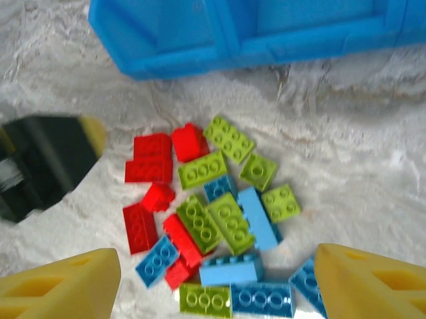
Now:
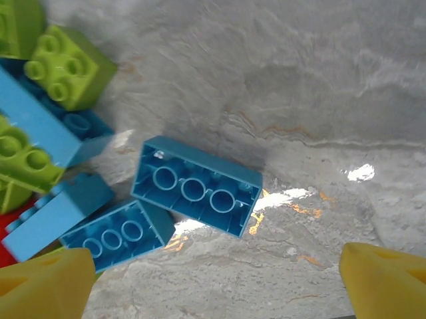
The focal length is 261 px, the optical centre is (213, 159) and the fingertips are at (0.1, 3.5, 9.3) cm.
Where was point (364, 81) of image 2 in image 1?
out of view
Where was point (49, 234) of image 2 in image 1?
[227, 278]
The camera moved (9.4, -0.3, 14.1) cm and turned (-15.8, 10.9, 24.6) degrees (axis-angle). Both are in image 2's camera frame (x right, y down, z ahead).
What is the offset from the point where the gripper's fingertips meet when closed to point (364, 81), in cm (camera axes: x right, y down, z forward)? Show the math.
In image 1: out of view, so can't triangulate
Depth by eye ≈ 12.6 cm
Right of the camera = (x - centre x) · depth / focal length = (364 - 213) · 12.6 / 261 = 7.3 cm
Down from the camera = (y - centre y) · depth / focal length = (81 - 159) · 12.6 / 261 = -3.8 cm
Offset = (right, down, depth) - fingertips = (7.3, -3.8, 12.6) - (0.1, 3.5, 9.3) = (7.2, -7.3, 3.3) cm
Would closing now pinch that exact spot? no
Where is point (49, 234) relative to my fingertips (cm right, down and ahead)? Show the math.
In image 1: (227, 278)
Lens distortion: small
Corrected for the turn = (227, 278) rotated by (15.8, -10.9, -24.6) degrees = (209, 195)
Shift in x = 209 - 49 = 160 px
Pixels from centre = 209 - 213 = -4 px
Depth = (focal length · move right - pixels from centre · move ahead) / shift = (261 · 9.4 - (-4) · 14.1) / 160 = (2453.4 - (-56.4)) / 160 = 2509.8 / 160 = 15.7 cm
Right of the camera ≈ -10.0 cm
Down from the camera ≈ 4.6 cm
Offset = (right, down, depth) - fingertips = (-10.0, 4.6, 15.7) - (0.1, 3.5, 9.3) = (-10.1, 1.1, 6.4) cm
Would closing now pinch that exact spot? no
